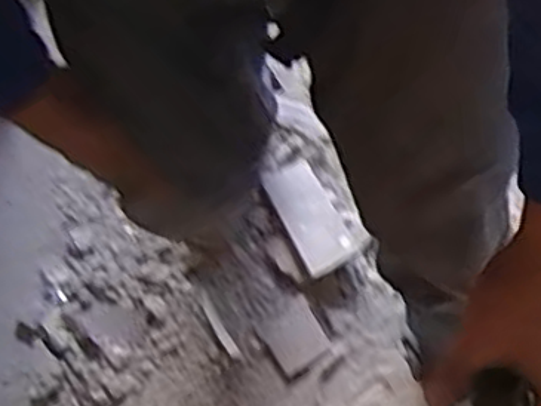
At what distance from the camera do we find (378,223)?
759 millimetres

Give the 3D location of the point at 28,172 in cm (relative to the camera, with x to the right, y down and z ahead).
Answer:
(-36.4, -4.7, 134.8)

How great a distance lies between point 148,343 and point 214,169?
601mm

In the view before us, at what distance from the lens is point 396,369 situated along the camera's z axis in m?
1.228

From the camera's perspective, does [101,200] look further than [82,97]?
Yes

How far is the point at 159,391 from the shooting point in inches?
48.68

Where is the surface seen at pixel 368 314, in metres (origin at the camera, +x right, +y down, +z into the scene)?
(0.140, 0.159, 1.239)

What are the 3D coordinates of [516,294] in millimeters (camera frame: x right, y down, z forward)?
(131, 49, 454)

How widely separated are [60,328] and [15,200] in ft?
0.694

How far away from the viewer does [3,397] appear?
1257 mm

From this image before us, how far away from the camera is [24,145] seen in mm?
1361

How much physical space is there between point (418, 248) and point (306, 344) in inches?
20.92

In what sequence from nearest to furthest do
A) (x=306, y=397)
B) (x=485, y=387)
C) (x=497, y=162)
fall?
(x=485, y=387)
(x=497, y=162)
(x=306, y=397)

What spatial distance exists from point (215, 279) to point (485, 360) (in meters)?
0.817

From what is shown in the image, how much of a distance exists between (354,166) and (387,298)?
0.539m

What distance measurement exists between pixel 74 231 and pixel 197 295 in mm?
216

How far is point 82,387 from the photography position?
4.085 ft

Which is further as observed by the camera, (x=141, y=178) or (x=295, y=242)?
(x=295, y=242)

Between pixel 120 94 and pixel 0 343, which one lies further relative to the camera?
pixel 0 343

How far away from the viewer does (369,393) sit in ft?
3.983

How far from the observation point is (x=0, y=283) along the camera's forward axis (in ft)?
4.263

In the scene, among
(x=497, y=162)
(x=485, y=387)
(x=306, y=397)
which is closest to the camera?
(x=485, y=387)

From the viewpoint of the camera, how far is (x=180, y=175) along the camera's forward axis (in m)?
0.712
